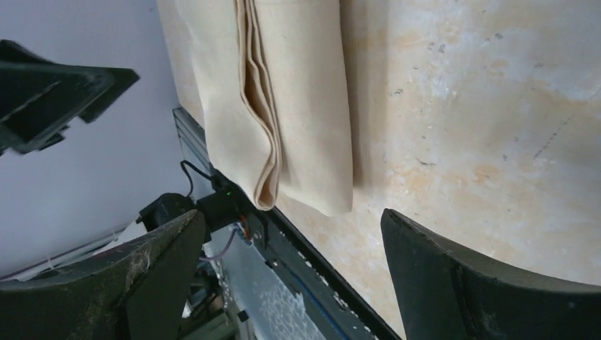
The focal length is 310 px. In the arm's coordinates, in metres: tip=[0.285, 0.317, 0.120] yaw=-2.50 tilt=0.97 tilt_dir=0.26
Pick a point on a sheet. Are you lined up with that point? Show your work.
Sheet: pixel (283, 92)
Where the gripper would land if lowered vertically: (419, 154)
Offset right in the picture: about -0.077 m
Offset up in the picture: about 0.032 m
Picture right, in the arm's axes = (cos(yaw), sin(yaw)) = (cos(-2.50), sin(-2.50)) = (-0.801, -0.598)
Picture up, in the arm's axes = (-sin(yaw), cos(yaw)) = (0.598, -0.801)
Move = offset right * picture right + offset up * picture up = -0.077 * (-0.801, -0.598) + 0.032 * (0.598, -0.801) = (0.081, 0.020) m
Target = tip + move = (0.285, 0.317) + (0.081, 0.020) = (0.366, 0.337) m
Distance to move = sqrt(0.081^2 + 0.020^2) = 0.083 m
Lined up (within 0.02 m)? 0.083 >= 0.02, so no
